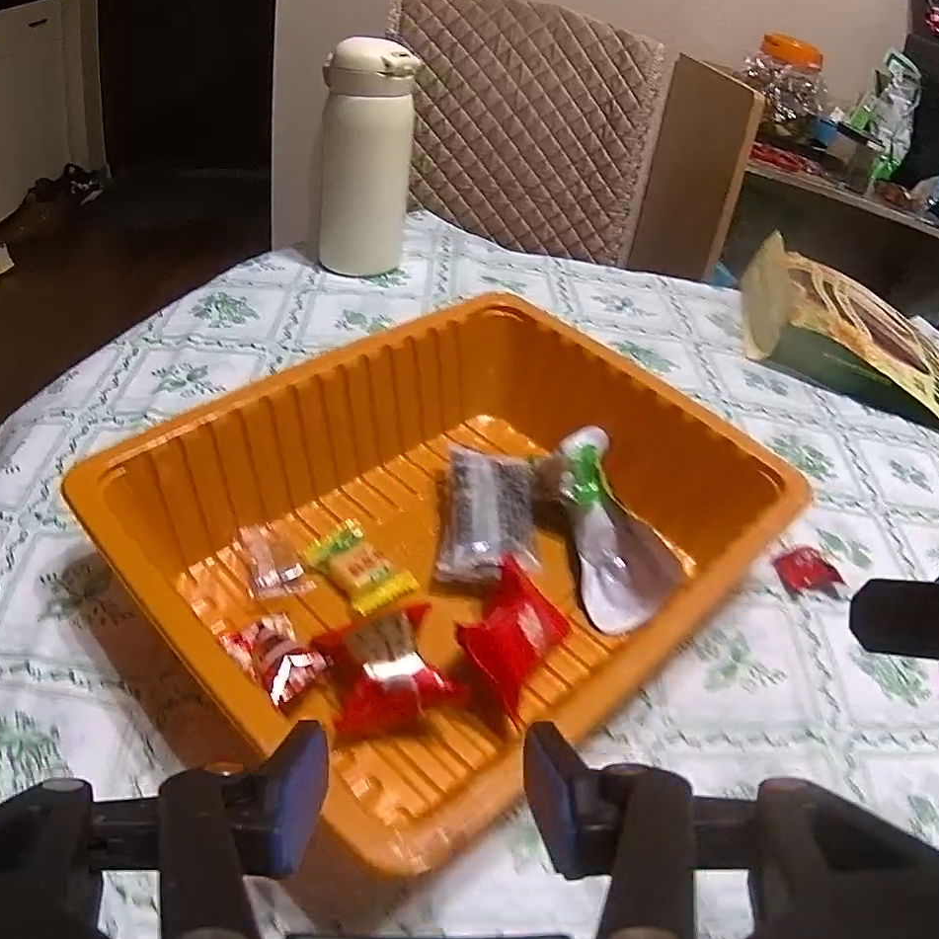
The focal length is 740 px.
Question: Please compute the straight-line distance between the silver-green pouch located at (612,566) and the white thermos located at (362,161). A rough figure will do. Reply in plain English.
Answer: approx 352mm

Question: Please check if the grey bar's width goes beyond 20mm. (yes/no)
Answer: yes

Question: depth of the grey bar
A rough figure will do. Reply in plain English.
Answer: That's 338mm.

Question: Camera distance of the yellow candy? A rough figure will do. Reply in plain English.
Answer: The camera is 324mm from the yellow candy.

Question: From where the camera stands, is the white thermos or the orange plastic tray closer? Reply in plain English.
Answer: The orange plastic tray is closest.

